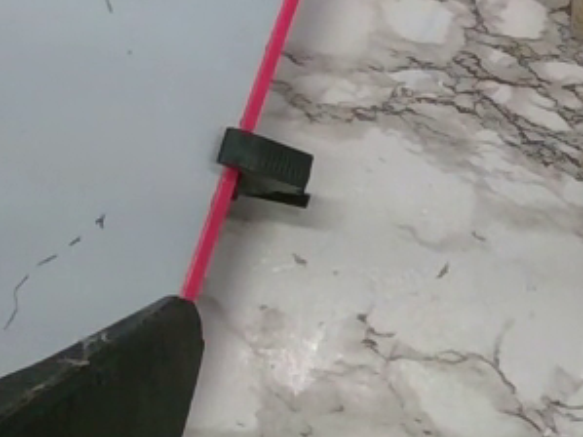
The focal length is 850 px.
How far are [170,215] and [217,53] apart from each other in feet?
0.191

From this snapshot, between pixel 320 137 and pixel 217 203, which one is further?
pixel 320 137

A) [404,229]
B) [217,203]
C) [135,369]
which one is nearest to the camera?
[135,369]

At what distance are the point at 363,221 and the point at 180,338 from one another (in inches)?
7.69

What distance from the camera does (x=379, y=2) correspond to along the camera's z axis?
362 millimetres

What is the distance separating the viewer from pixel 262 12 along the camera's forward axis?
314 millimetres

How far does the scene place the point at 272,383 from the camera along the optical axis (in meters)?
0.322

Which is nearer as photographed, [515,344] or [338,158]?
[515,344]

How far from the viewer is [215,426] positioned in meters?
0.321

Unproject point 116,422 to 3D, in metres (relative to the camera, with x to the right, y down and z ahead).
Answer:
(-0.023, 0.028, 0.123)

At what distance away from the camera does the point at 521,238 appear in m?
0.325

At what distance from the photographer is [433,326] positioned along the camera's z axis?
320 millimetres

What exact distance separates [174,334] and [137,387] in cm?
1.5

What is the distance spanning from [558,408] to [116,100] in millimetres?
188

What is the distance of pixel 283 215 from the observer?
340 millimetres

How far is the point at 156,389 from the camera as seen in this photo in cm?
13.6

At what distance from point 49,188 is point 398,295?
0.129m

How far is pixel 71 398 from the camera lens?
0.110 meters

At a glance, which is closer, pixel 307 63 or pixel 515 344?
pixel 515 344

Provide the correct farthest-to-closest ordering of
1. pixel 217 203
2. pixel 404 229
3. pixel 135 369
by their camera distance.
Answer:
pixel 404 229, pixel 217 203, pixel 135 369

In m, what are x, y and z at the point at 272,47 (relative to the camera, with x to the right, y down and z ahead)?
(-0.006, -0.062, 0.317)

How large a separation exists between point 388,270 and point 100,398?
22.0cm

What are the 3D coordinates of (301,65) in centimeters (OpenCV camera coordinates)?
(0.5, -6.3, 35.8)
